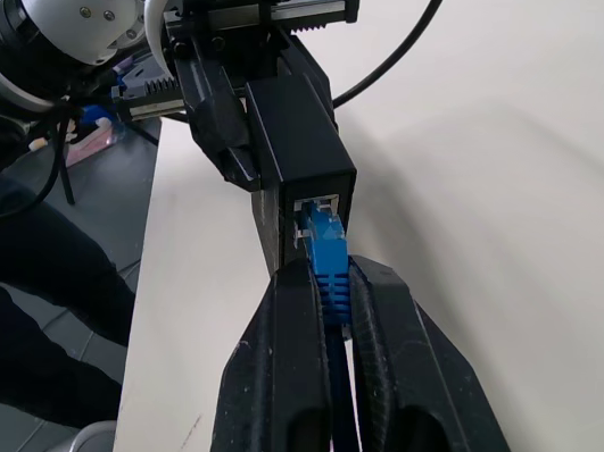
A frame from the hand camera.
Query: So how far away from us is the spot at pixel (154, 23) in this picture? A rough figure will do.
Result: 16 cm.
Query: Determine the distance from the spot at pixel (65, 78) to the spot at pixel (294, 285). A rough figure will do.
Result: 23 cm.
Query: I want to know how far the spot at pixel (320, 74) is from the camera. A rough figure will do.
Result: 14 cm.
